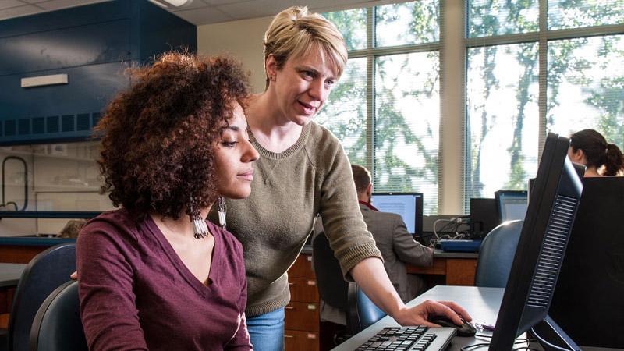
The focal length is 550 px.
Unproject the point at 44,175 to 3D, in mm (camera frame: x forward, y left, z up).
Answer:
(4633, 2263, -3)

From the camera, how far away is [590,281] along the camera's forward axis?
869 mm

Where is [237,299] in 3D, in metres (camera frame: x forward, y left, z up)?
(1.04, 0.14, -0.24)

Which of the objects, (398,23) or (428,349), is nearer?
(428,349)

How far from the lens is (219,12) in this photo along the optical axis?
188 inches

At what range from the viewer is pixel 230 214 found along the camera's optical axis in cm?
131

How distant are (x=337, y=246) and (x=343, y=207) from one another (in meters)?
0.10

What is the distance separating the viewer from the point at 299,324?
11.3 ft

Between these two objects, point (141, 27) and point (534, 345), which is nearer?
point (534, 345)

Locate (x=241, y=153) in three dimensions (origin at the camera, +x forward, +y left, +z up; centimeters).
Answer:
(105, 14, 4)

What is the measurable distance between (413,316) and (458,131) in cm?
346

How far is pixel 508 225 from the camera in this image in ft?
6.30

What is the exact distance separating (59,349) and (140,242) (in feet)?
0.64

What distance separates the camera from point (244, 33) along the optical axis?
5.00 metres

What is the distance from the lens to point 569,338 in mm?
874

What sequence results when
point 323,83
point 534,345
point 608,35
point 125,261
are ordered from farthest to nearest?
point 608,35
point 323,83
point 534,345
point 125,261

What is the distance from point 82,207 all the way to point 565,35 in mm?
4032

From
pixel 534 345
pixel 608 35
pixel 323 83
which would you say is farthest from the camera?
pixel 608 35

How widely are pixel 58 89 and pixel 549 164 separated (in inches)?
182

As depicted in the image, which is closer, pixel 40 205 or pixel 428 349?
pixel 428 349

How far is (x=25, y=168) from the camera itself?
4.73 metres

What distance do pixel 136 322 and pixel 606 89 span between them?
13.7 feet

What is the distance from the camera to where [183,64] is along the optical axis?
101 centimetres
